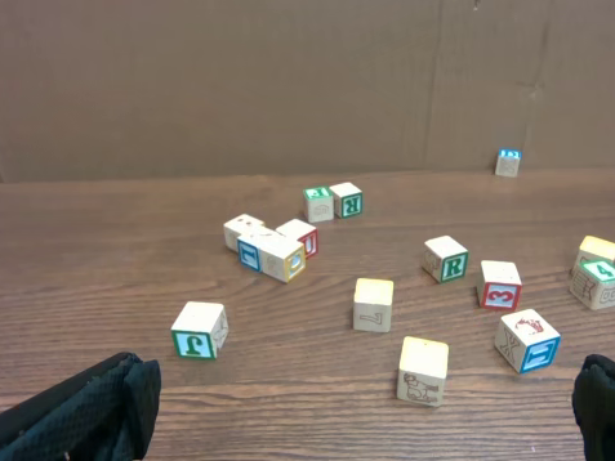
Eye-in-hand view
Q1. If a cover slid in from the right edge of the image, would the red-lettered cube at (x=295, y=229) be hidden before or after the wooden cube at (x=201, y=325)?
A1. before

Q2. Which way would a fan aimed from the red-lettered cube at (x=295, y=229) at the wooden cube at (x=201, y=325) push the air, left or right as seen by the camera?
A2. left

